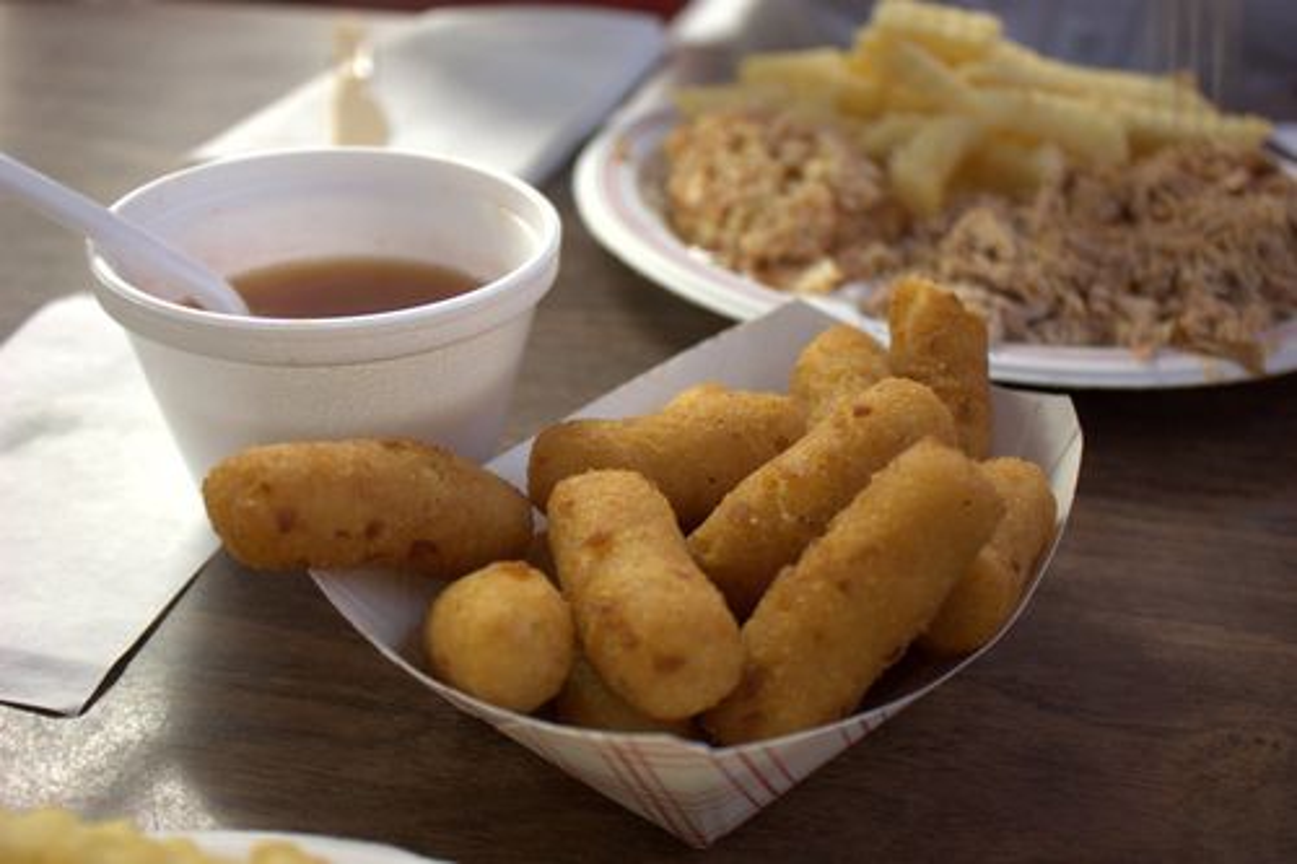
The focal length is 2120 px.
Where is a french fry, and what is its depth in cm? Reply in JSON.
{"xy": [1080, 79], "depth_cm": 75.9}
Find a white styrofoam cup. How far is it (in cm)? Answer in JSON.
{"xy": [346, 351], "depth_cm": 47.5}
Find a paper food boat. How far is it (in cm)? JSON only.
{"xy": [673, 761], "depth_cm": 40.0}
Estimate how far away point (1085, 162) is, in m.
0.719
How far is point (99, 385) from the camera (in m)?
0.600
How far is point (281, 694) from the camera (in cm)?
47.3
